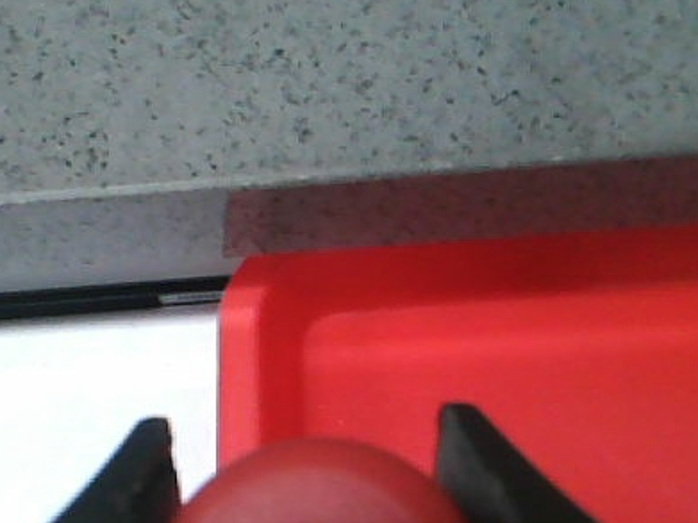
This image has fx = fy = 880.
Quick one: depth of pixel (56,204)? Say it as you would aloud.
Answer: Twenty-three centimetres
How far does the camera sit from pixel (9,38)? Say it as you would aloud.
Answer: Twenty-six centimetres
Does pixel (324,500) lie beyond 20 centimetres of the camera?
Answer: No
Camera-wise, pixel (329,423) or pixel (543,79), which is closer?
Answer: Pixel (543,79)
